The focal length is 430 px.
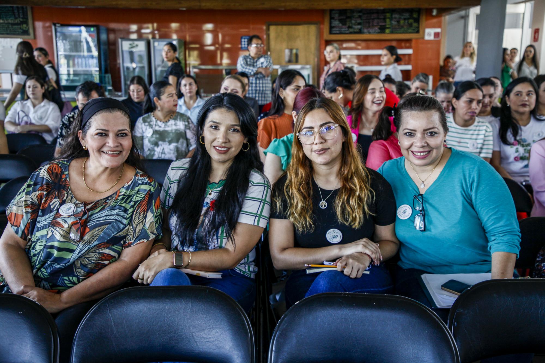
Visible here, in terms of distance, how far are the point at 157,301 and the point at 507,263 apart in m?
1.29

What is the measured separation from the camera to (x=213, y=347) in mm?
1196

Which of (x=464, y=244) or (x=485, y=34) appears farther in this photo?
(x=485, y=34)

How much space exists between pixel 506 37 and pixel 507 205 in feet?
40.2

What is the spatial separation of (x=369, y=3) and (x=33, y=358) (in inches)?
320

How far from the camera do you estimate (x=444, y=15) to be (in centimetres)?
880

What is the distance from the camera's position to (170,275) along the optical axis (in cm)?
157

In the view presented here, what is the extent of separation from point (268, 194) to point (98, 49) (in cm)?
785

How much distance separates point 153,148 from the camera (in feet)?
11.8

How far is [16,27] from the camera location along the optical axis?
339 inches

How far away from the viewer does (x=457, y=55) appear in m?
12.4

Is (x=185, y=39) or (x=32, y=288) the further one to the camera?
(x=185, y=39)

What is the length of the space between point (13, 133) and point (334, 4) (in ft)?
19.7

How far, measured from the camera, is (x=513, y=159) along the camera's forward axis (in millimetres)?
3268

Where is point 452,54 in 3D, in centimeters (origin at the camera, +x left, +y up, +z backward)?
(-524, 370, -1253)

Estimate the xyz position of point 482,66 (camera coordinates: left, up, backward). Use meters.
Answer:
(-3.27, 1.78, -6.68)

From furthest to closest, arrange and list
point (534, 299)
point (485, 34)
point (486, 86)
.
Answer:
point (485, 34)
point (486, 86)
point (534, 299)

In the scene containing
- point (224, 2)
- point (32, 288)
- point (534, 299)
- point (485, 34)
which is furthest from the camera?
point (224, 2)

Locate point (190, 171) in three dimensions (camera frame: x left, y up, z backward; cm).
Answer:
(37, 5, -195)

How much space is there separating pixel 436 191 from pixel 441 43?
327 inches

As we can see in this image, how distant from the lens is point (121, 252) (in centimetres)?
173

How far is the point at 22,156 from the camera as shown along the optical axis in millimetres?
2762

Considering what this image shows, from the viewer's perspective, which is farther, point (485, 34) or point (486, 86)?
point (485, 34)
